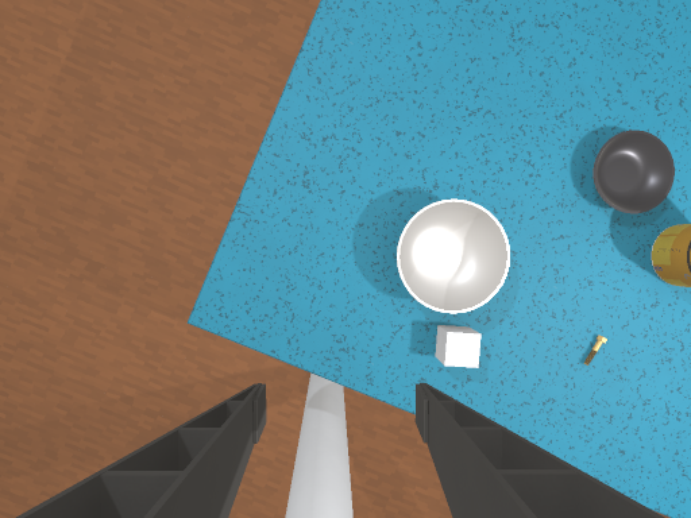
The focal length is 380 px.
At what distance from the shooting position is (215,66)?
3.508ft

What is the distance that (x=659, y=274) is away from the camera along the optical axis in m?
0.449

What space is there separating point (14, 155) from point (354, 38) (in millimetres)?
1125

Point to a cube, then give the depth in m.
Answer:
[458, 346], 0.412 m

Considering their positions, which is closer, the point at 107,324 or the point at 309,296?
the point at 309,296

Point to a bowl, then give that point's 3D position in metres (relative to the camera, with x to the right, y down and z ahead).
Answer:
(454, 255), at (0.128, -0.004, 0.443)

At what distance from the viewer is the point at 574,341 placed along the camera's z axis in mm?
455

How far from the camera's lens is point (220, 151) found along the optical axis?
107.6 centimetres

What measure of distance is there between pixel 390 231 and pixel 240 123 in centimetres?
80.5

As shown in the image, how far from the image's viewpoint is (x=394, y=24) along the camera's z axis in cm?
43.8

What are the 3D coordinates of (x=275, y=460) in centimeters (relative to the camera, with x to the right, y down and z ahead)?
(-20.3, 59.0, 110.4)

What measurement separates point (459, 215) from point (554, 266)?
5.39 inches

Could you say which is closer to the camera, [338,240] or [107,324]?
[338,240]

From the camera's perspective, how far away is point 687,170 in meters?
0.454

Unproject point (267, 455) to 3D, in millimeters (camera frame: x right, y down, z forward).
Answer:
(-227, 574, 1103)

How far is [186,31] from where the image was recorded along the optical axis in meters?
1.064

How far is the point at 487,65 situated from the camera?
44.3 cm

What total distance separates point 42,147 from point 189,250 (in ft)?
1.628

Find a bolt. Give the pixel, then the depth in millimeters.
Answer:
(595, 348), 449 millimeters
